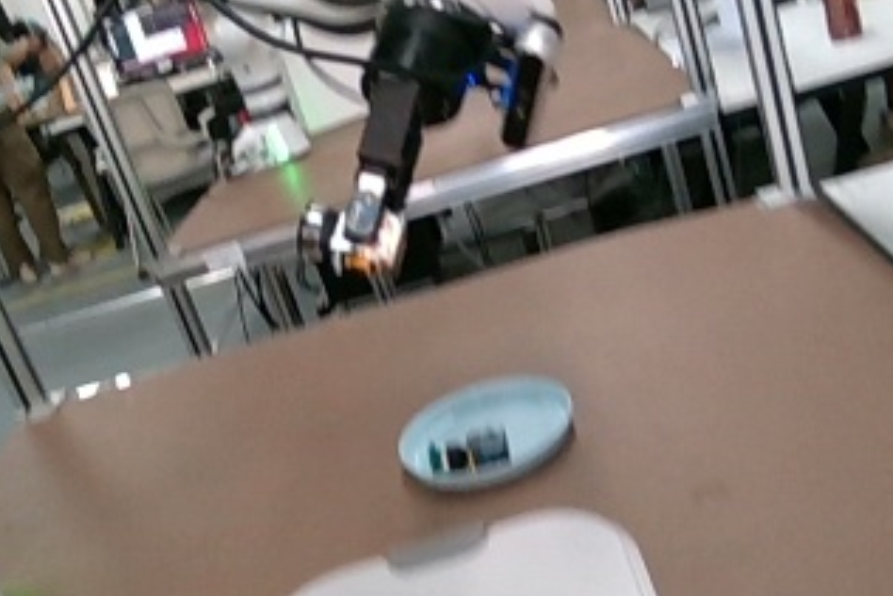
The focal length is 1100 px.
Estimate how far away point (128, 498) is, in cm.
126.7
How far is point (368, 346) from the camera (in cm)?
148.6
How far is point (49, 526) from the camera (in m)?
1.261
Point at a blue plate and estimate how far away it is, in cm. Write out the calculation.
Pixel: (532, 408)
Edge pixels: (399, 456), (572, 413)
Apparent span = sqrt((572 - 399)**2 + (456 - 413)**2) = 178 px
Real span ~ 18.1 cm
Distance = focal length * real span / apparent span = 1100 * 18.1 / 178 = 111.9 cm
